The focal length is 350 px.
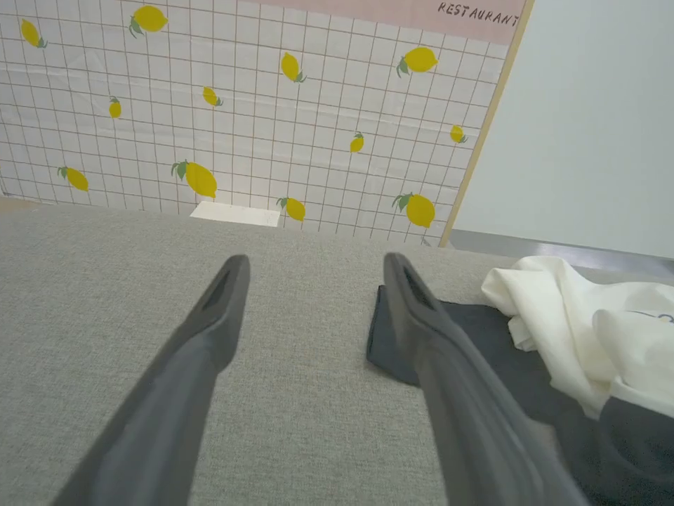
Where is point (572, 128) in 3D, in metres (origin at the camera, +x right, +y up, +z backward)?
(0.682, 0.361, -1.032)

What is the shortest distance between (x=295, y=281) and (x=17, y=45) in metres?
0.914

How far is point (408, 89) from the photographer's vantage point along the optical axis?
783mm

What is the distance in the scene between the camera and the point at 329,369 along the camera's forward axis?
0.783 ft

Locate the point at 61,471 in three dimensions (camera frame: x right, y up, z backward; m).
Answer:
(-0.136, -0.109, -0.155)

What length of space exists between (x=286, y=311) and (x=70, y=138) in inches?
34.57

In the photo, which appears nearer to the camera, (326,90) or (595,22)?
(326,90)

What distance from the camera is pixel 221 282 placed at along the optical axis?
9.4cm

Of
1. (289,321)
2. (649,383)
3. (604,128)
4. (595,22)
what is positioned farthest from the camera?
(604,128)

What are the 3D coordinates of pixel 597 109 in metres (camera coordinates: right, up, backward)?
(0.739, 0.408, -1.004)

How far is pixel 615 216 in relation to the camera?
119.9 centimetres

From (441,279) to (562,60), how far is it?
3.018 ft

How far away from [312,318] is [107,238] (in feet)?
0.761

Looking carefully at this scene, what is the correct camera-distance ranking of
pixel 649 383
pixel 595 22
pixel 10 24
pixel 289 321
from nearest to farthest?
pixel 649 383 < pixel 289 321 < pixel 10 24 < pixel 595 22

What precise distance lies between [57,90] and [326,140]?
2.146ft

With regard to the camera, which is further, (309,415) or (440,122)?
(440,122)

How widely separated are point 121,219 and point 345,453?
34.2cm

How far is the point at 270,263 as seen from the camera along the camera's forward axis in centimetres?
33.7

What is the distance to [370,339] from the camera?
10.49 inches

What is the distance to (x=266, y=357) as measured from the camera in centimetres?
23.7

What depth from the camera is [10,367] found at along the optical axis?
193mm

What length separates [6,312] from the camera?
0.229 m

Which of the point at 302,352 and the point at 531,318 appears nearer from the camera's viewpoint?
the point at 302,352
